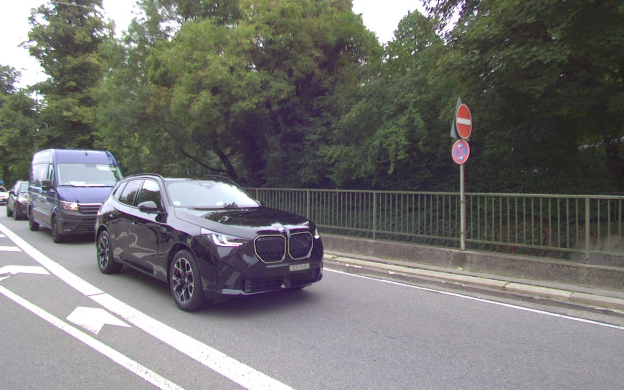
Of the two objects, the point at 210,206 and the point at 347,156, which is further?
the point at 347,156

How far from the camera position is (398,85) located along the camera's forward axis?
1422 cm

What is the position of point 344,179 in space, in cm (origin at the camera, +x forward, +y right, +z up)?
(1609, 121, 58)

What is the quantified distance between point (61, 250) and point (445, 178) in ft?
37.3

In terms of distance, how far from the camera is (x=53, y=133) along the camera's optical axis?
34.2 m

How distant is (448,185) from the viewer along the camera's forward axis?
14246 mm

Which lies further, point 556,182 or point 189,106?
point 189,106

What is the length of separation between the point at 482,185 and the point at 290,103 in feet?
25.0

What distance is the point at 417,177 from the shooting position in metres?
14.9

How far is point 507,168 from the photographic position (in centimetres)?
1318

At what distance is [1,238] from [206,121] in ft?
22.8

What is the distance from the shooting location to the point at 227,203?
268 inches

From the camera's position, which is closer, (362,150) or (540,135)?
(540,135)

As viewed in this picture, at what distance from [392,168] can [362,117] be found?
7.35 ft

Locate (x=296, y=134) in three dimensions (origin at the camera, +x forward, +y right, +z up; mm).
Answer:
(17326, -618, 2422)

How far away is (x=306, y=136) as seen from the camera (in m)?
17.1

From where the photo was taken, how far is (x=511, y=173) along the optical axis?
1312 cm

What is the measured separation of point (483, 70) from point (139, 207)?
7.09m

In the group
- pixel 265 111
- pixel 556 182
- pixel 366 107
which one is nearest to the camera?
pixel 556 182

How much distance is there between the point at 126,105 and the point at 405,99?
1531cm

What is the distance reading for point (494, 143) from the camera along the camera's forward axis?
525 inches

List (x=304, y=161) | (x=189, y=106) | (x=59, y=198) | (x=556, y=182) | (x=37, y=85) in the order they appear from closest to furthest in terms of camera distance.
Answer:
1. (x=59, y=198)
2. (x=556, y=182)
3. (x=189, y=106)
4. (x=304, y=161)
5. (x=37, y=85)

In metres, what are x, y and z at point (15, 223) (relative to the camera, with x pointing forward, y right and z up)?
(16.62, -12.01, -1.12)
